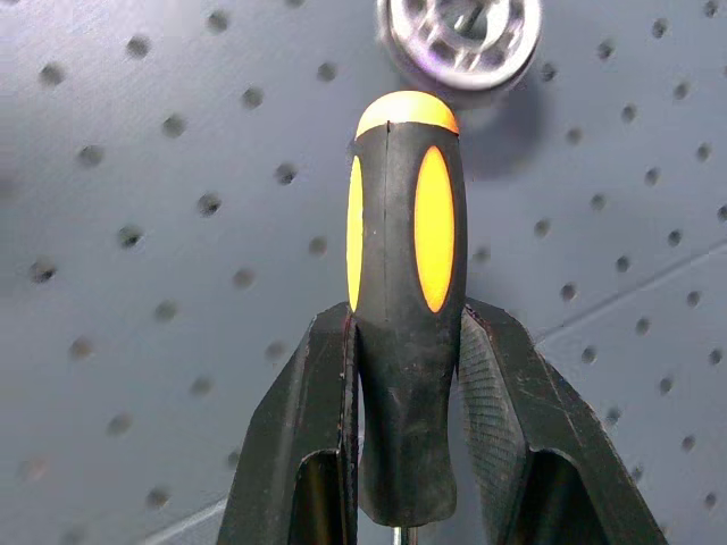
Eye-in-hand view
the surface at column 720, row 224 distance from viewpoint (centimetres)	17.3
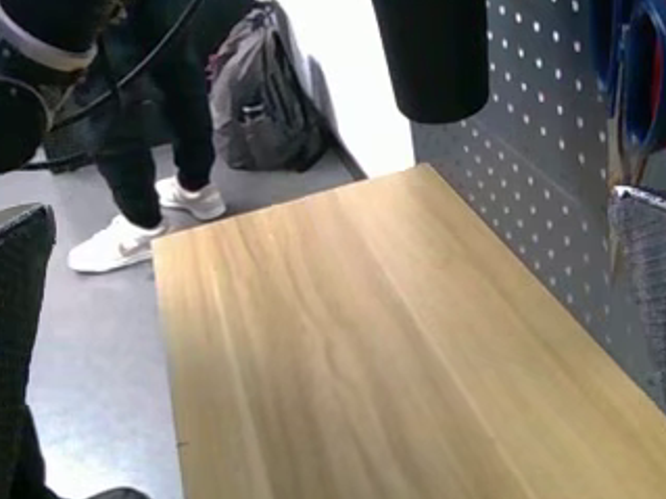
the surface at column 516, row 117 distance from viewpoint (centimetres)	62.0
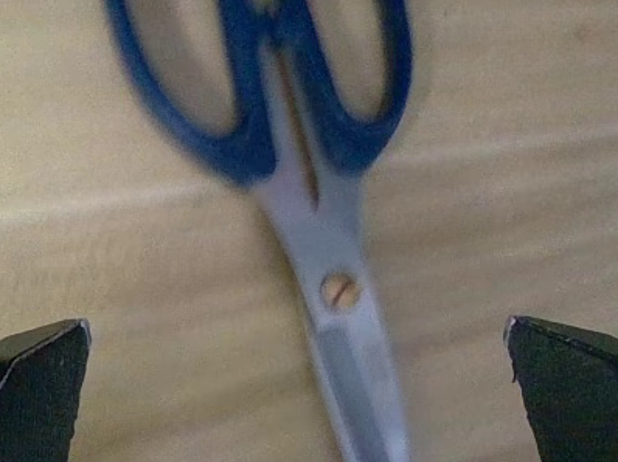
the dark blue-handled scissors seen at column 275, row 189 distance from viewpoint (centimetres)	14.4
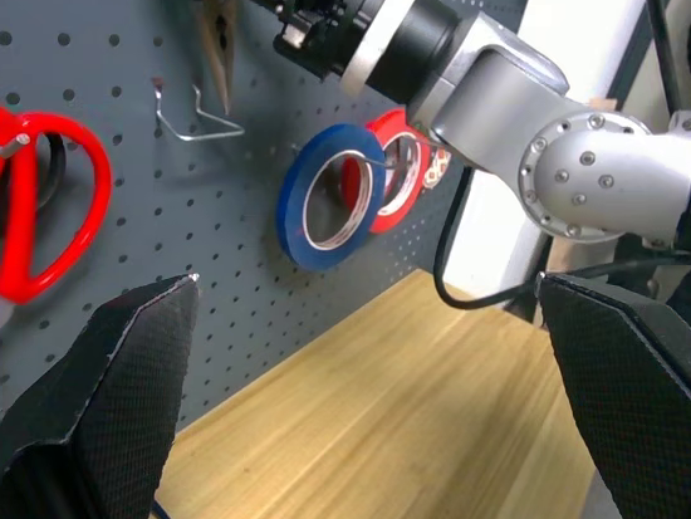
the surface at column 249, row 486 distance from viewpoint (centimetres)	35.2
